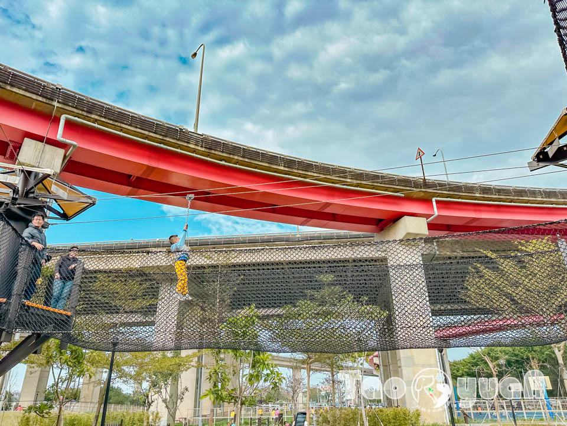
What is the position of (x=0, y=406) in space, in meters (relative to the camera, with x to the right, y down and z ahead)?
(-14.36, 9.78, 18.58)

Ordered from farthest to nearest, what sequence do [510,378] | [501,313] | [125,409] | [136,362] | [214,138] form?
[125,409] → [510,378] → [136,362] → [214,138] → [501,313]

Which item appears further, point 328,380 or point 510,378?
point 328,380

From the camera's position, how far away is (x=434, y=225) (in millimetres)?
14977

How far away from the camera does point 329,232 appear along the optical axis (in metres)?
20.7

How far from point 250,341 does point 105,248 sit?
19.3 metres

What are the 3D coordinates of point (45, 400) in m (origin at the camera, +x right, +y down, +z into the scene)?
(-15.52, 12.17, 23.86)

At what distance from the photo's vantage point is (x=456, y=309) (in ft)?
16.5

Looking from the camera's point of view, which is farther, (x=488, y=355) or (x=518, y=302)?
(x=488, y=355)

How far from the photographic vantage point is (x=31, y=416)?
15.6 metres

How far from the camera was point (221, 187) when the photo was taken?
1094 cm

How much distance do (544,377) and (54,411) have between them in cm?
2423

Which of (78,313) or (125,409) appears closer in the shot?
(78,313)

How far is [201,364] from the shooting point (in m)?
17.6

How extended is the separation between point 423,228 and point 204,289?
10042 millimetres

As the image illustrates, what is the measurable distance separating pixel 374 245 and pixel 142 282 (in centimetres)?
362

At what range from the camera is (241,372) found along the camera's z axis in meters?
16.4

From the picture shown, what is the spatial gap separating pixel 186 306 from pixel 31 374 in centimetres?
2776

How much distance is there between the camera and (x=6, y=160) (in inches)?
374

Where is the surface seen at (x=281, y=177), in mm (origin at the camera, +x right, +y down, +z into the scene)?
(-64, -1095, 11422)

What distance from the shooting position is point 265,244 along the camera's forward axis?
20.3 metres

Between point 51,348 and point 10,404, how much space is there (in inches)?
518

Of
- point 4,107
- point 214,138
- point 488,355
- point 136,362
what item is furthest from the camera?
point 488,355
